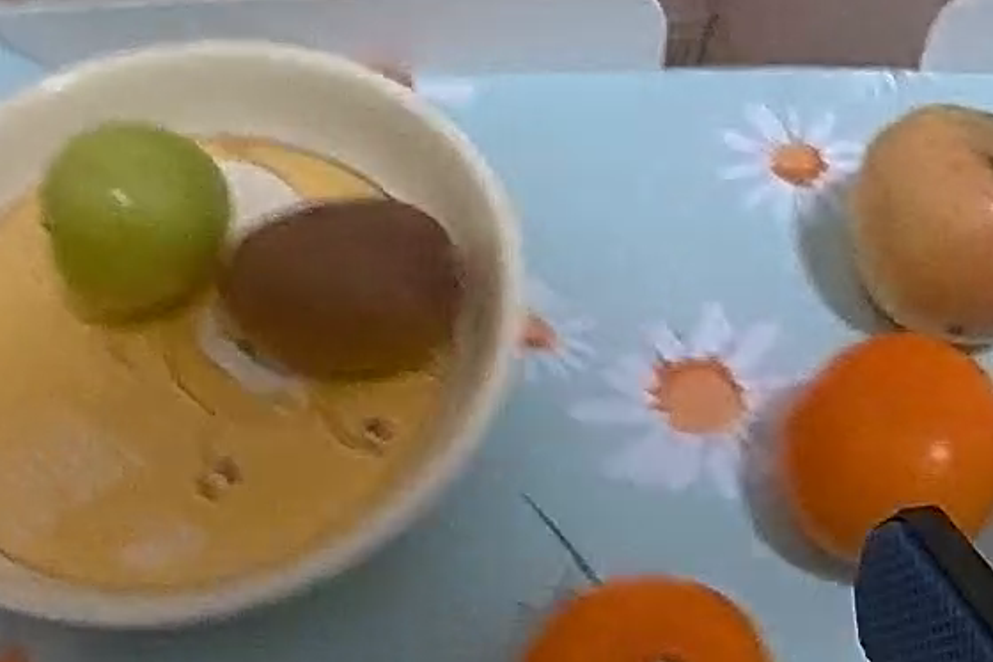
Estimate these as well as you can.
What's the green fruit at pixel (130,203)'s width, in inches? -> Close to 2.0 in.
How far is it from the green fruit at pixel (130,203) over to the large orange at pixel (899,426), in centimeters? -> Roughly 20.4 cm.
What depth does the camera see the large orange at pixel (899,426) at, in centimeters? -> 23.2 cm or so.
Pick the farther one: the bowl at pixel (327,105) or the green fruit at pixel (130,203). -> The bowl.
